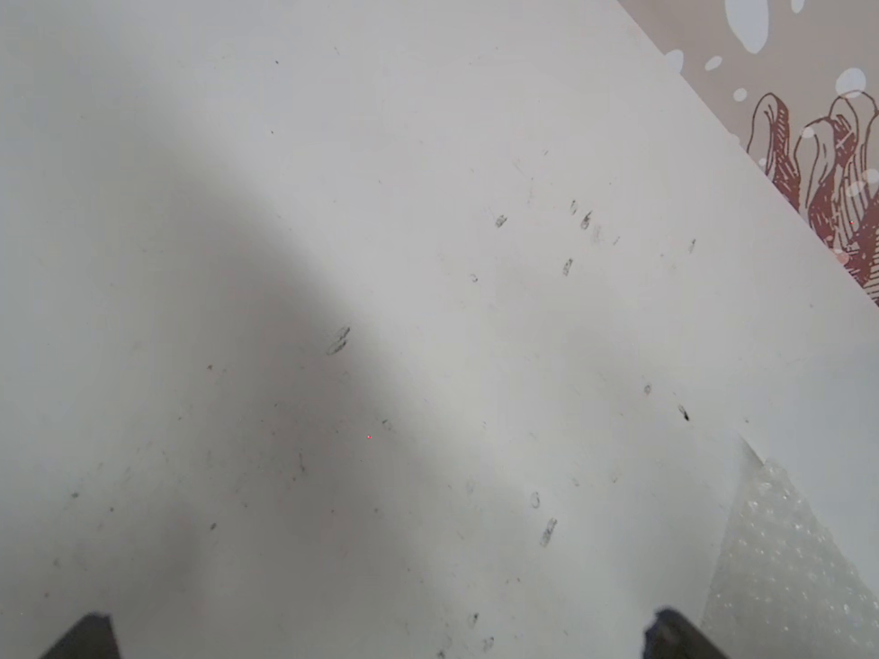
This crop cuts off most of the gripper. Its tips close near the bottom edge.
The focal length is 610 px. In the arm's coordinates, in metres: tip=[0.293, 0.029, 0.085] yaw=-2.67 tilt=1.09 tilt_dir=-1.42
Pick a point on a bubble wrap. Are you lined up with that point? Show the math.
Bubble wrap: pixel (795, 616)
Spot straight below the gripper: (222, 651)
Offset right in the image ≈ 0.252 m
Offset up in the image ≈ 0.015 m
Image right, in the arm's axes = (cos(yaw), sin(yaw)) = (cos(-2.67), sin(-2.67)) = (-0.891, -0.454)
Image up, in the arm's axes = (-sin(yaw), cos(yaw)) = (0.454, -0.891)
Move = offset right * image right + offset up * image up = 0.252 * (-0.891, -0.454) + 0.015 * (0.454, -0.891) = (-0.218, -0.128) m
New position = tip + move = (0.293, 0.029) + (-0.218, -0.128) = (0.075, -0.099) m
Distance to move = sqrt((-0.218)^2 + (-0.128)^2) = 0.253 m
Lined up (within 0.02 m)? 0.253 >= 0.02, so no
